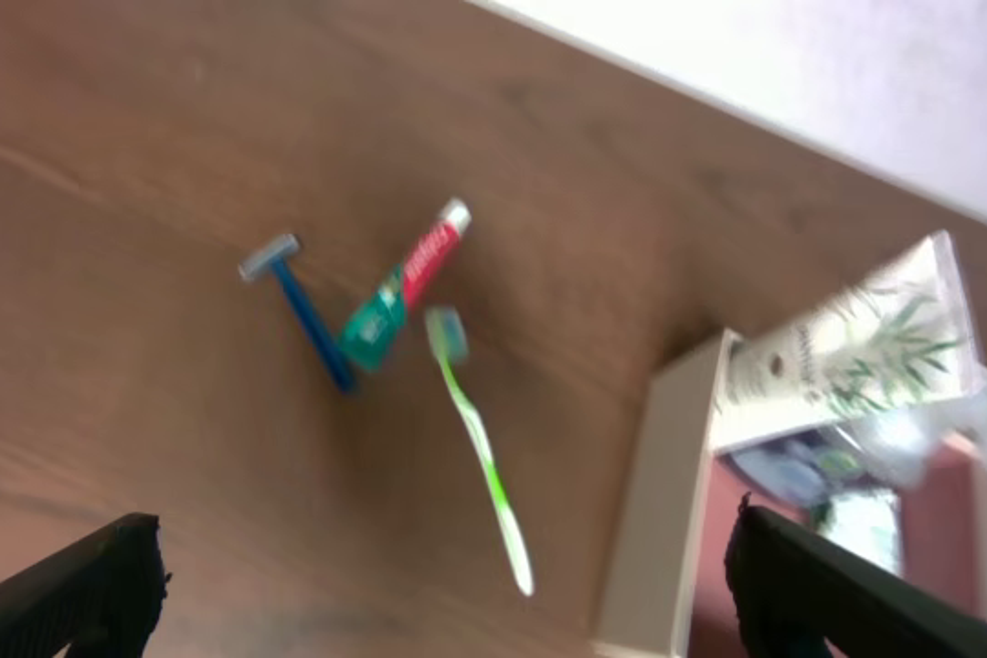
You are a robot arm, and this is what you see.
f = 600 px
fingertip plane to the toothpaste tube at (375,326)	29 centimetres
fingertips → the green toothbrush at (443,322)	32 centimetres
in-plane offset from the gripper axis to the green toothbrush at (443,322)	1 centimetre right, 11 centimetres down
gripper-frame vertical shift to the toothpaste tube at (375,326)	10 centimetres down
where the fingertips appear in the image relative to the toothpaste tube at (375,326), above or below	below
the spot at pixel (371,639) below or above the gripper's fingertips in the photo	below
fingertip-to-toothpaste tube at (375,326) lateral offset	4 centimetres left
